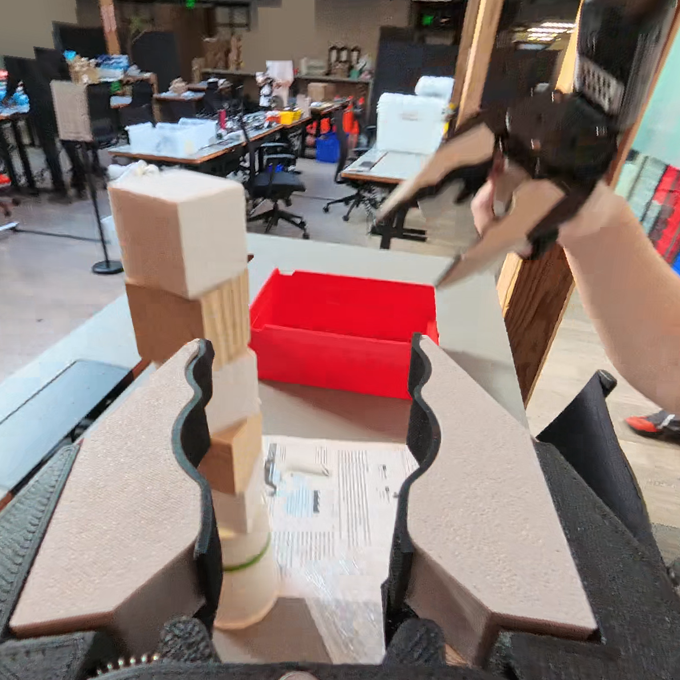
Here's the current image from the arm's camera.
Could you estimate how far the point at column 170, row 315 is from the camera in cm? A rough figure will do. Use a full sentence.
The camera sees the point at column 170, row 315 at a depth of 25 centimetres.
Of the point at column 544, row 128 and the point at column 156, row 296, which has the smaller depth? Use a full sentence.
Between the point at column 544, row 128 and the point at column 156, row 296, the one that comes first in depth is the point at column 156, row 296.
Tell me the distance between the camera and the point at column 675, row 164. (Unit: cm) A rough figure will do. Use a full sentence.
From where the picture was taken, the point at column 675, row 164 is about 348 centimetres away.
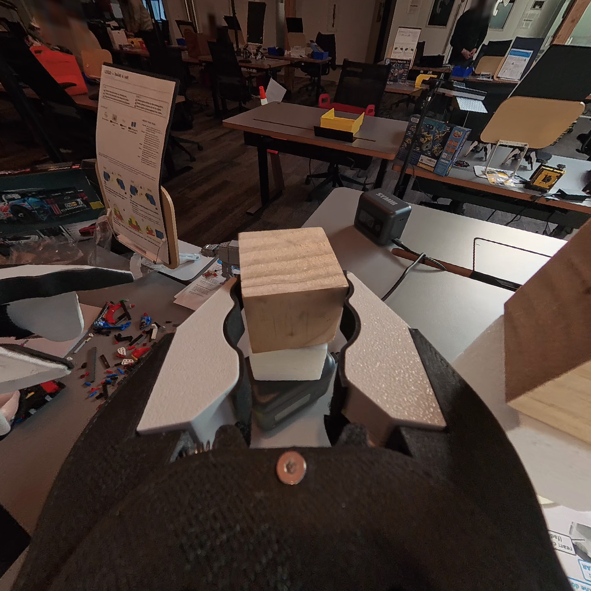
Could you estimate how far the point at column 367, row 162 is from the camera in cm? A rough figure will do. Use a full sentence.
The camera sees the point at column 367, row 162 at a depth of 157 centimetres.
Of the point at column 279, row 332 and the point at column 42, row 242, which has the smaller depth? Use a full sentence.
Between the point at column 279, row 332 and the point at column 42, row 242, the one that comes first in depth is the point at column 279, row 332.
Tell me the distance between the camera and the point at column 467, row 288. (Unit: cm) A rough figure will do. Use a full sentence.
From where the picture was taken, the point at column 467, row 288 is about 34 centimetres away.
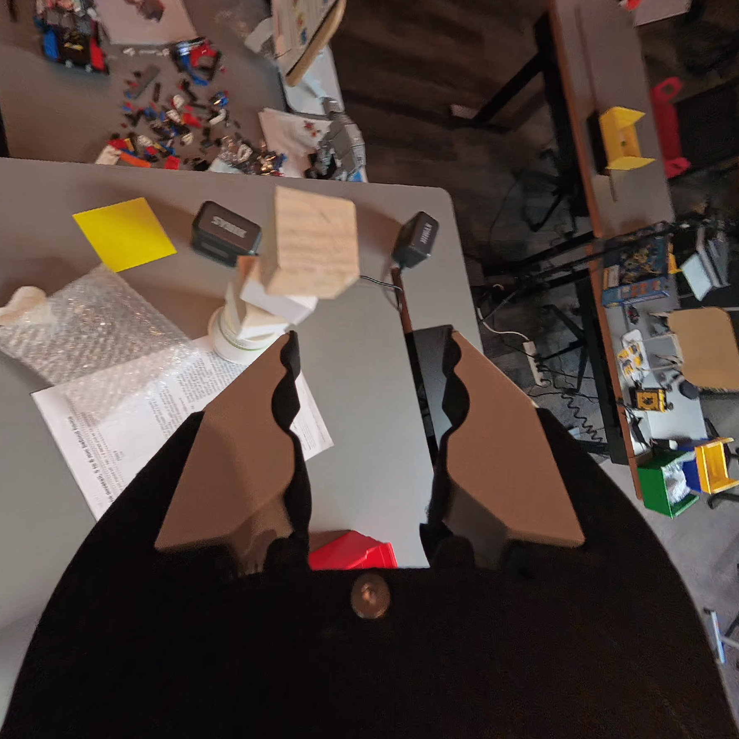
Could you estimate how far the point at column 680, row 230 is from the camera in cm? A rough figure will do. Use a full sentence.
The camera sees the point at column 680, row 230 at a depth of 120 centimetres.
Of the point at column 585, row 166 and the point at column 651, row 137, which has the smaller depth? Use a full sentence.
Between the point at column 585, row 166 and the point at column 651, row 137, the one that comes first in depth is the point at column 585, row 166.
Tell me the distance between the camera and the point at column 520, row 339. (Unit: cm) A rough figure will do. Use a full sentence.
From where the picture was taken, the point at column 520, row 339 is about 222 centimetres away.
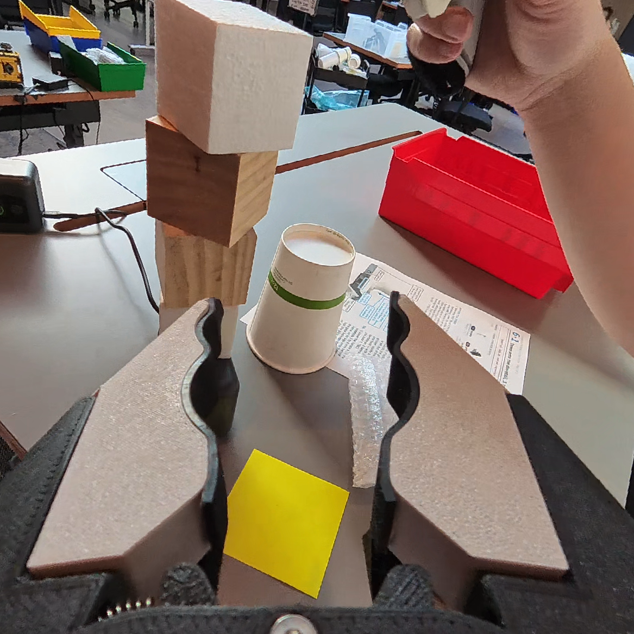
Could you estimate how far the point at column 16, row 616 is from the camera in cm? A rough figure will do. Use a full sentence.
The camera sees the point at column 16, row 616 at a depth of 5 centimetres.
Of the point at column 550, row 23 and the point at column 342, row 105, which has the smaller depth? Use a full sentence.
Between the point at column 550, row 23 and the point at column 342, row 105, the one that comes first in depth is the point at column 550, row 23.
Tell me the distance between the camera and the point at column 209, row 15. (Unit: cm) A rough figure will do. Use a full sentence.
From where the picture was taken, the point at column 209, row 15 is about 17 centimetres away.
